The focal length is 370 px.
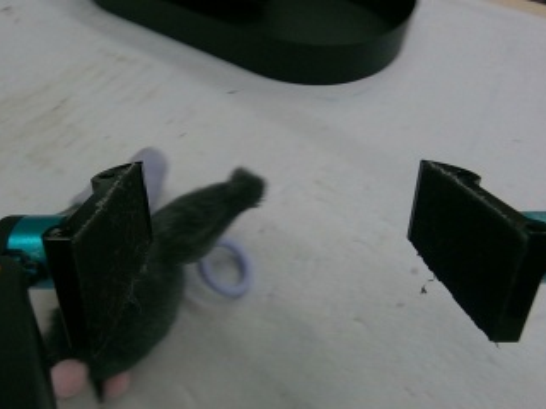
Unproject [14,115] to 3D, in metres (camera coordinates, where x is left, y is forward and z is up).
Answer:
(0.162, 0.221, 0.056)

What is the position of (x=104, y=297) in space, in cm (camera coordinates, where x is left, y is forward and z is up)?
(3.7, 7.9, -2.1)

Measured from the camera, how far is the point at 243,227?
0.18m

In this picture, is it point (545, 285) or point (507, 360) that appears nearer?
point (507, 360)

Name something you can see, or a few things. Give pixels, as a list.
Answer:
- small lilac ring (226, 266)
- plush (171, 247)

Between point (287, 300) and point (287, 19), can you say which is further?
point (287, 19)

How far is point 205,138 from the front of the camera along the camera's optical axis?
21.5 centimetres

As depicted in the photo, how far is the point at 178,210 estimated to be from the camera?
0.12 metres

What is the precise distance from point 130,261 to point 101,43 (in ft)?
0.80

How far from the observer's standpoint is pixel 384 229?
184 millimetres

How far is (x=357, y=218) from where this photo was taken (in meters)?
0.19

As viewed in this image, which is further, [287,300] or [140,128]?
[140,128]

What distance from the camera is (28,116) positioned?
0.22 metres

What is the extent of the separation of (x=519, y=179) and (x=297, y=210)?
12.3 cm

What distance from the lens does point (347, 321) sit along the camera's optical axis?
156mm

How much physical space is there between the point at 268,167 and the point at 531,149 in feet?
0.50

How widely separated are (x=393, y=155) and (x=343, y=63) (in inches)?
2.79

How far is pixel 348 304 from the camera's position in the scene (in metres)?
0.16
